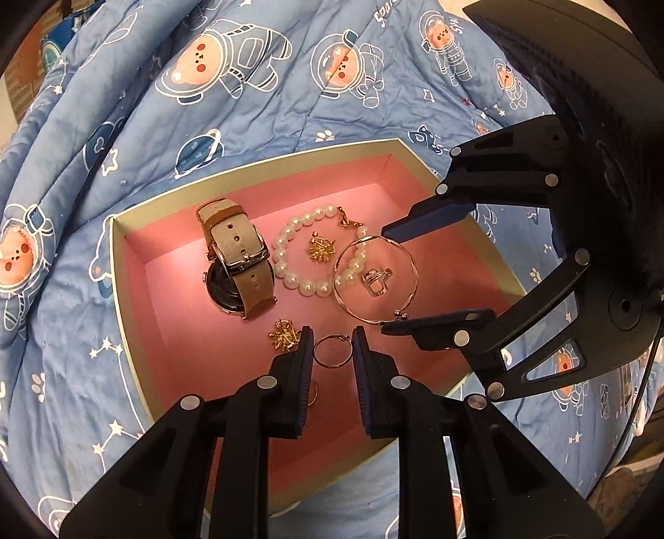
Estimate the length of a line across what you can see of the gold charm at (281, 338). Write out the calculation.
Actual size ≈ 1.5 cm
Edge pixels: (274, 346), (293, 326)
Size in the image = √((293 - 274)² + (346 - 326)²) = 28 px
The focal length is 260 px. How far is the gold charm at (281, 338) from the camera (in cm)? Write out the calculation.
Depth = focal length · actual size / size in the image = 260 · 1.5 / 28 = 13.9 cm
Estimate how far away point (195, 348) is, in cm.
11.9
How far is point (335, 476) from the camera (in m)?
0.07
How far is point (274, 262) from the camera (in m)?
0.15
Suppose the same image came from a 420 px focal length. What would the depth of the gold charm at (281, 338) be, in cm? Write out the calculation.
Depth = focal length · actual size / size in the image = 420 · 1.5 / 28 = 22.5 cm
